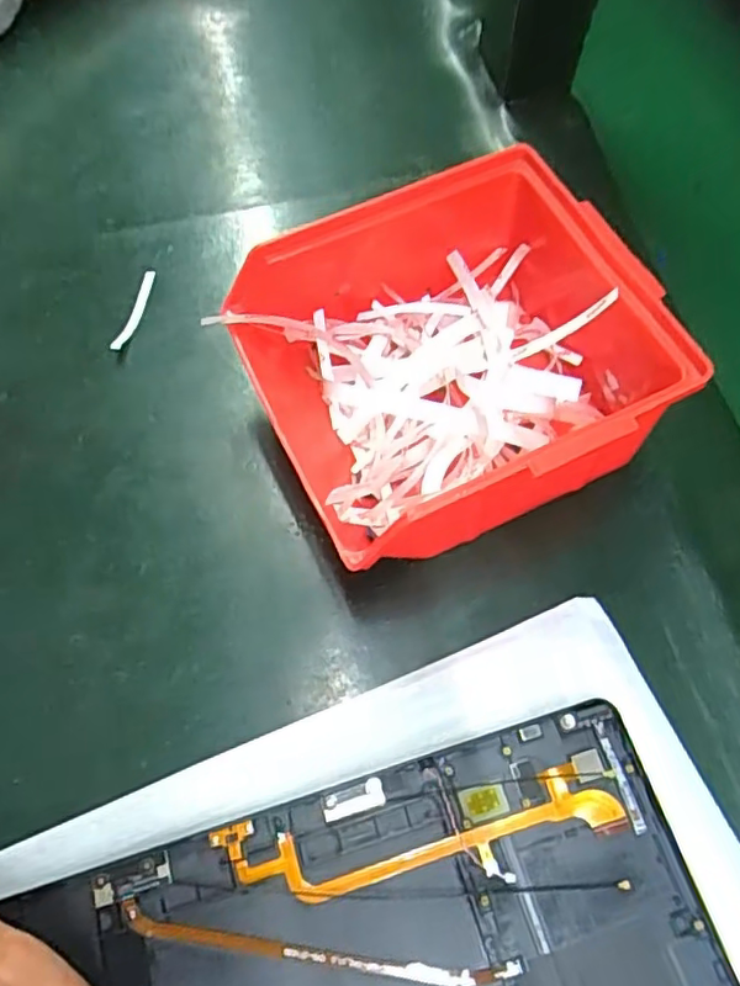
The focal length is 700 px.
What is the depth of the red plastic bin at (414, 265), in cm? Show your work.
Endpoints: (281, 447), (650, 270)
Real size ≈ 15.5 cm
Size in the image = sqrt((650 - 281)^2 + (447 - 270)^2) = 409 px
Distance = focal length * real size / size in the image = 700 * 15.5 / 409 = 26.5 cm
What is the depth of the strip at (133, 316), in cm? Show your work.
Endpoints: (155, 271), (115, 352)
Real size ≈ 4.1 cm
Size in the image = sqrt((155 - 115)^2 + (352 - 271)^2) = 90 px
Distance = focal length * real size / size in the image = 700 * 4.1 / 90 = 31.9 cm
